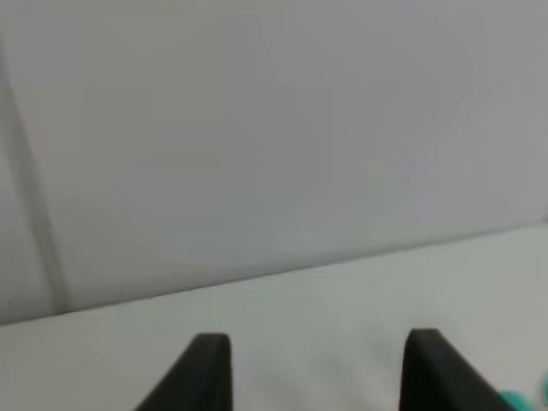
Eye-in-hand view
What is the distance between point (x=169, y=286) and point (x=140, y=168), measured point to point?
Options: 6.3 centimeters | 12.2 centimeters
12.2 centimeters
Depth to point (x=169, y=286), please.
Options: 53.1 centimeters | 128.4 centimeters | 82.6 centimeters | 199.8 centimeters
53.1 centimeters
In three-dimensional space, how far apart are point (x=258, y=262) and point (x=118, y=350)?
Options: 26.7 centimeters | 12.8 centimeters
12.8 centimeters
